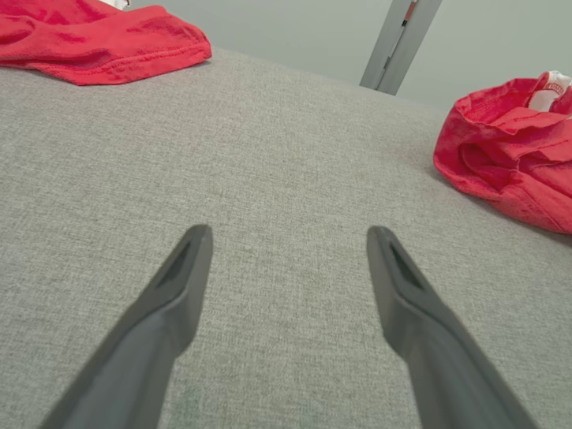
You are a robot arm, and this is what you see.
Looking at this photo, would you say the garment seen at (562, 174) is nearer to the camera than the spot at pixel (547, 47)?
yes
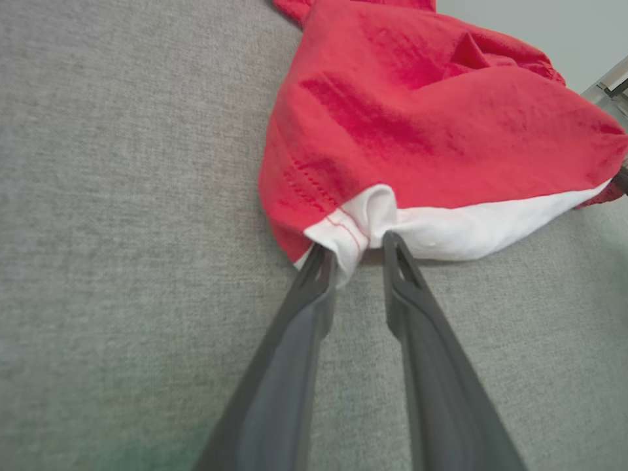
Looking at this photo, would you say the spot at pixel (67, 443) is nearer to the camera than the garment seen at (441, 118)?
yes
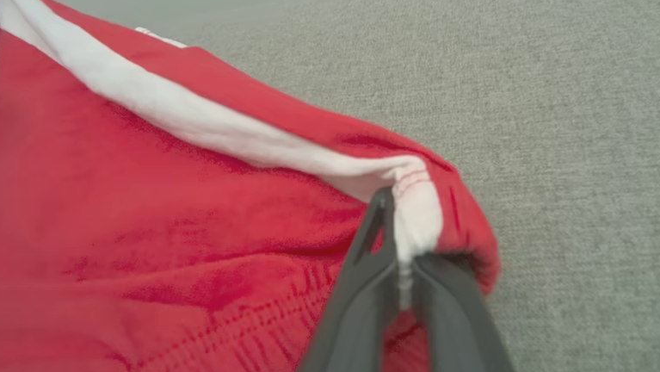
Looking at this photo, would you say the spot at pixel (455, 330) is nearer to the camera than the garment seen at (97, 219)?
yes
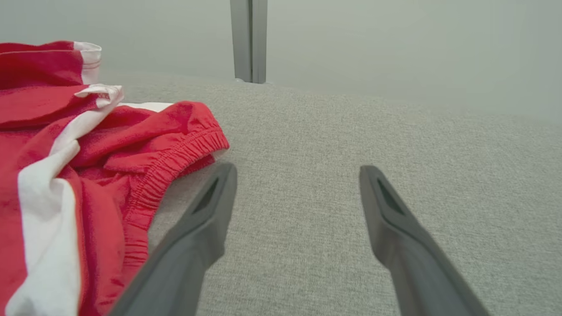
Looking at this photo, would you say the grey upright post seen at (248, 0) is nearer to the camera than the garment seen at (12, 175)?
no
